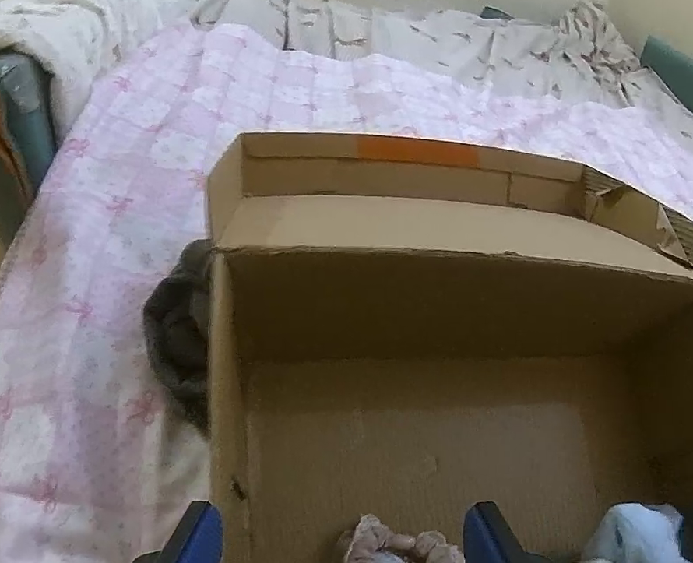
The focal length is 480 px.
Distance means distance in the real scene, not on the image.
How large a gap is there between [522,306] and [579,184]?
0.674 feet

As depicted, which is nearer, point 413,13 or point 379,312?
point 379,312

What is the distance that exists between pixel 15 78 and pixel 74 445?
0.33 m

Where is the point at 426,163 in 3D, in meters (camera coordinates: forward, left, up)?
(0.363, -0.061, 0.093)

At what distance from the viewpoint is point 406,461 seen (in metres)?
0.25

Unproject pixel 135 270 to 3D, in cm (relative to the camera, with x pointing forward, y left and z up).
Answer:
(36.0, 16.9, 1.4)

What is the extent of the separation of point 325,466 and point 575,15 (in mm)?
1668

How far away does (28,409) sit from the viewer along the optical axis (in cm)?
25.5

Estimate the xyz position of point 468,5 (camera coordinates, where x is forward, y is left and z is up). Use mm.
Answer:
(1422, -405, 974)

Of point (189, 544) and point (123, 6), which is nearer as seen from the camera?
point (189, 544)

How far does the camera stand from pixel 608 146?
2.312ft

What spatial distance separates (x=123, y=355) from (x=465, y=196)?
0.28 m

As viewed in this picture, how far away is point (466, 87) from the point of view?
0.81 metres

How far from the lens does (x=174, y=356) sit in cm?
27.8

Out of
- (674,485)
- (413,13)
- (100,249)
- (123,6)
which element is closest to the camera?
(674,485)

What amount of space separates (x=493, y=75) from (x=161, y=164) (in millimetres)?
749

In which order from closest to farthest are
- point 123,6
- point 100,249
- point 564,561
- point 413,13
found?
point 564,561 < point 100,249 < point 123,6 < point 413,13

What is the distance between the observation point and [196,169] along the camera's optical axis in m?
0.46

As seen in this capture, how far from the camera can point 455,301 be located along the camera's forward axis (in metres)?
0.23

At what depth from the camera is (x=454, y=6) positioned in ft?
4.69

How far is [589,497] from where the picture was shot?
0.801 feet

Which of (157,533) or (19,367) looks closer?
(157,533)

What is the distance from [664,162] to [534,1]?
1.04 metres
